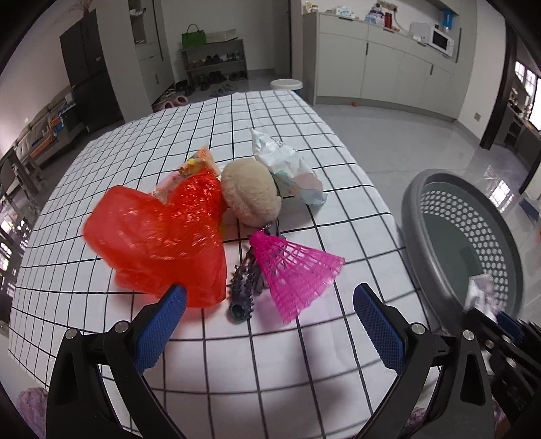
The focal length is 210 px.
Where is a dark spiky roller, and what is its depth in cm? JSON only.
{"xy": [245, 287], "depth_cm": 16.1}
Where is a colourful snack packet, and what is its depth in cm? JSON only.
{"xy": [193, 169], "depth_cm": 22.5}
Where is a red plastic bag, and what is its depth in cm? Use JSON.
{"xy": [159, 243], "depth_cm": 11.3}
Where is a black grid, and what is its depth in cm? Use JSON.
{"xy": [237, 355], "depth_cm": 13.8}
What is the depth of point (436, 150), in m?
1.128
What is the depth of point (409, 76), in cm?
120.7
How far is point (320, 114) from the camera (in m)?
1.361
